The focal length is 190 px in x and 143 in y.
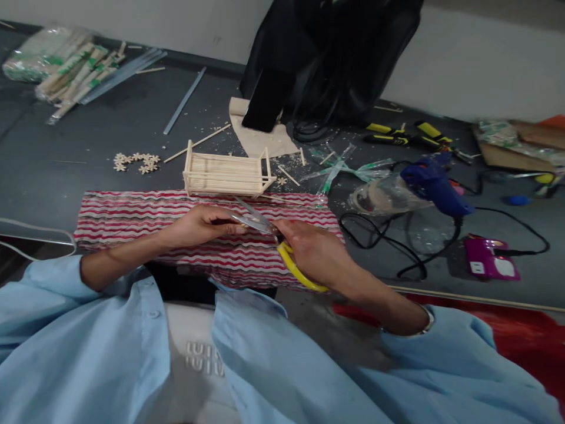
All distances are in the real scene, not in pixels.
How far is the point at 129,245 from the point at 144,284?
0.082 m

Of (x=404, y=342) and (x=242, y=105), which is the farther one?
(x=242, y=105)

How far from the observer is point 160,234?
21.9 cm

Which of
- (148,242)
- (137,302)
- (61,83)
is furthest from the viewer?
(61,83)

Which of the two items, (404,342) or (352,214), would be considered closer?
(404,342)

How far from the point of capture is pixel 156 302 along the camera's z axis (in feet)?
0.612

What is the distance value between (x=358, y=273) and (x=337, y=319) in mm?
1101

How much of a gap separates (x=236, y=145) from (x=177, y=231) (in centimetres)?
27.9

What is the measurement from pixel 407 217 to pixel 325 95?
1.248 ft

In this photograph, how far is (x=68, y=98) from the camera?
0.252 metres

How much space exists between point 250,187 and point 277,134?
0.691 ft

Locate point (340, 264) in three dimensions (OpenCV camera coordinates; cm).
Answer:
(6.6, 8.6, 26.9)

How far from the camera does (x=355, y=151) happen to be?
1.689 feet

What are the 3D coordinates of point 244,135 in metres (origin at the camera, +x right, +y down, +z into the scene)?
(-0.085, -0.221, 0.400)

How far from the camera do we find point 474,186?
636 millimetres

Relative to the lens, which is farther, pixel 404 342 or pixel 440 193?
pixel 440 193

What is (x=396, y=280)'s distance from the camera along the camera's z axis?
0.431 meters

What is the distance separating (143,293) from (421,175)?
425 millimetres

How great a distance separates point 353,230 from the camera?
429 mm

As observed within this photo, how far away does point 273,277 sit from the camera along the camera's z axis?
0.324 metres

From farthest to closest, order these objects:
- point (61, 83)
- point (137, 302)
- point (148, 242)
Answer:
point (61, 83) → point (148, 242) → point (137, 302)

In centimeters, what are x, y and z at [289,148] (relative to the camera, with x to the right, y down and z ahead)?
(1.0, -18.7, 43.6)

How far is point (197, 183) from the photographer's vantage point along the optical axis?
0.282 m
